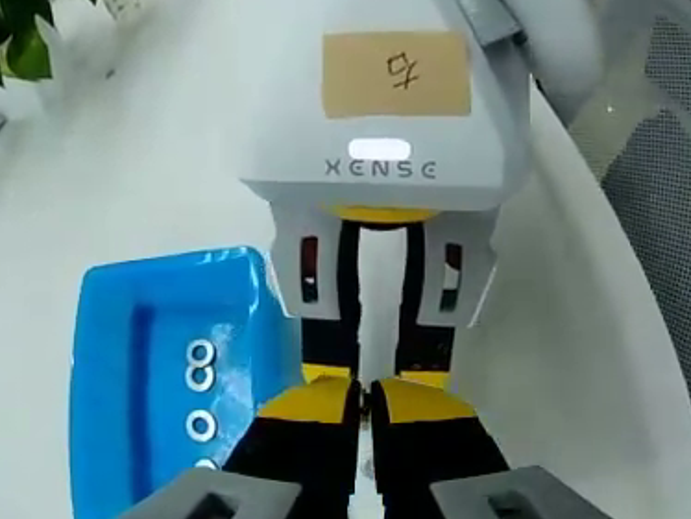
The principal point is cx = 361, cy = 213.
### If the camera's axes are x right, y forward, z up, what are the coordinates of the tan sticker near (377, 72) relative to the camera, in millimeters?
(3, 65, 22)

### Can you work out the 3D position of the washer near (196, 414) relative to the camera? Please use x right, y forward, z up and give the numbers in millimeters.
(-97, 190, -125)

